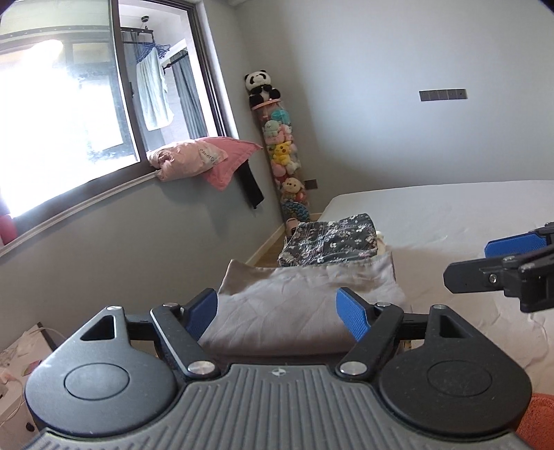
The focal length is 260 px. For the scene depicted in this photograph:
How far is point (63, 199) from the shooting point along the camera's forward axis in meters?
0.81

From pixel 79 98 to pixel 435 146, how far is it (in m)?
2.50

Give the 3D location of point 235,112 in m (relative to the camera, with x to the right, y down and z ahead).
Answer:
(-0.347, -0.961, 1.920)

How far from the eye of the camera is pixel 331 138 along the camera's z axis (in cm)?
214.6

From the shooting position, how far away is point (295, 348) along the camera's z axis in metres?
0.23

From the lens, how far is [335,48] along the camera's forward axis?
5.796 ft

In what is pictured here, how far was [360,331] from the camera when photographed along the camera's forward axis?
10.3 centimetres

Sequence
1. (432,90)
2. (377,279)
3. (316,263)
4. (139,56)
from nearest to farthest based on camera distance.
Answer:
(377,279)
(316,263)
(432,90)
(139,56)

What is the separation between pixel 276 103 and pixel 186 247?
1.45 m

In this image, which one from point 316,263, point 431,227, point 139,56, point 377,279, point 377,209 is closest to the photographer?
point 377,279

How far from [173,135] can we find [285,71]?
137.1 cm

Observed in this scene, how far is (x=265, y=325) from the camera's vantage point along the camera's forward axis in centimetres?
25.7

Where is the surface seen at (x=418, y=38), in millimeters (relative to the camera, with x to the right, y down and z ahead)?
(1153, -1576, 1437)

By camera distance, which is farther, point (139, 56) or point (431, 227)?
point (139, 56)

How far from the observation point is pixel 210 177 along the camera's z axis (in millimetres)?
1451

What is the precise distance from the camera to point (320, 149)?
2.23 m

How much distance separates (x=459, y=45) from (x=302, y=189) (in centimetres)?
200.2

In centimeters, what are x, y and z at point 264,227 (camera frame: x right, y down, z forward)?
(-12.1, -1.9, 219.5)

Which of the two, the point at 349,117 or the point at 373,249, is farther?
the point at 349,117

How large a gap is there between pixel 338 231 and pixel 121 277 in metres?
0.99

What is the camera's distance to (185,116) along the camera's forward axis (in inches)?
98.51

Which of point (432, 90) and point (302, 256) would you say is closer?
point (302, 256)

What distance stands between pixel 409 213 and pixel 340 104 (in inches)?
54.03
